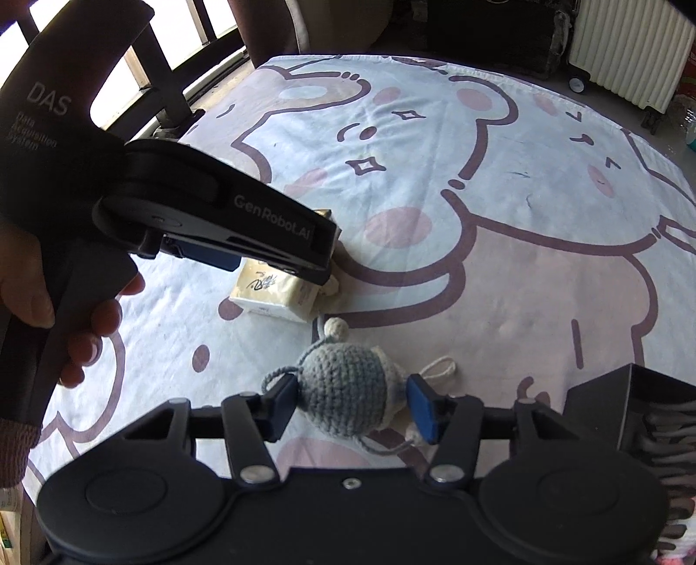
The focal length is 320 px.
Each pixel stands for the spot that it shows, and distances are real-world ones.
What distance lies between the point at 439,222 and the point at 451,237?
0.016 m

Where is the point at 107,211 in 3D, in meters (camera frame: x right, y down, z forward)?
(-0.072, -0.026, 0.071)

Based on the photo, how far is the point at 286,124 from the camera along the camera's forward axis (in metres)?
0.327

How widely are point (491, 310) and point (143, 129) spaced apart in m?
0.653

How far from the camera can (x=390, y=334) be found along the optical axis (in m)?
0.207

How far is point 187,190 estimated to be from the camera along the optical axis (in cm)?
7.7

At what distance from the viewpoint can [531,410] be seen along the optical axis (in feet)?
0.256

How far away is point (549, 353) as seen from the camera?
7.42 inches

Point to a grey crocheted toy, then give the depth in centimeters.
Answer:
(343, 391), 12.4 centimeters

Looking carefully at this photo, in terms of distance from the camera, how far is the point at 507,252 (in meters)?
0.224

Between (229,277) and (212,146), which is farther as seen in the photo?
(212,146)

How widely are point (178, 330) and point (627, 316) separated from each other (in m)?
0.359

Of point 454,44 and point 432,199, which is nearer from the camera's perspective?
point 432,199

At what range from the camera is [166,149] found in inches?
2.72

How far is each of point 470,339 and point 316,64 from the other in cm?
43.7

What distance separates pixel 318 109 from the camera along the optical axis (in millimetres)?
335

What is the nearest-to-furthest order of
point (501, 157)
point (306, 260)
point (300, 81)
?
point (306, 260), point (501, 157), point (300, 81)

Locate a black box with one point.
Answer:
(653, 417)

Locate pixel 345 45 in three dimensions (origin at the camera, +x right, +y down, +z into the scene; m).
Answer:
(-0.022, -0.603, 0.586)
